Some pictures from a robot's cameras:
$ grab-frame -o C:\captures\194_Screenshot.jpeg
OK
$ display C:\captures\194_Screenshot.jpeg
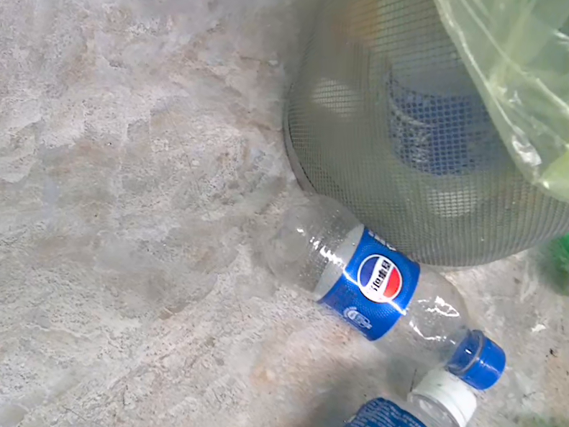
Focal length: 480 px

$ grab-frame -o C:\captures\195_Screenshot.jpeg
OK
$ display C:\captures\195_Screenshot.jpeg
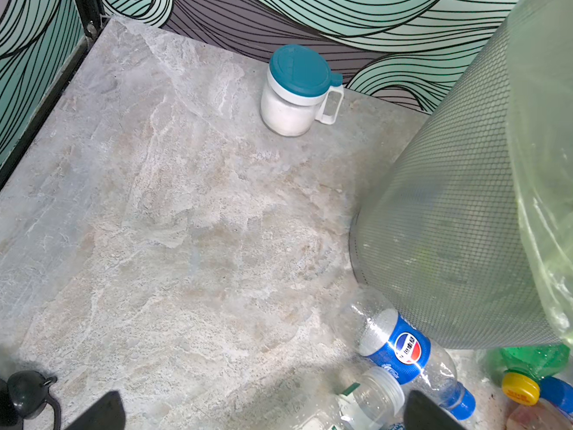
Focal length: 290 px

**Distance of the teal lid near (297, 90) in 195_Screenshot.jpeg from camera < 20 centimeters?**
No.

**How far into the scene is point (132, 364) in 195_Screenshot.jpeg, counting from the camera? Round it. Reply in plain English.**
25 centimeters, roughly.

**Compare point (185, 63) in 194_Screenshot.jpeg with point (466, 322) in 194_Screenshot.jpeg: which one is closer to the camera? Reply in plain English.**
Point (466, 322) in 194_Screenshot.jpeg is in front.

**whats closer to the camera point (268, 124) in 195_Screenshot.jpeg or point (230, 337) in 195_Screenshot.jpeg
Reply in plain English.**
The closer one is point (230, 337) in 195_Screenshot.jpeg.

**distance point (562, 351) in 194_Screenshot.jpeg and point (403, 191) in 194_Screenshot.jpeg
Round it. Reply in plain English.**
Best guess: 18 centimeters.

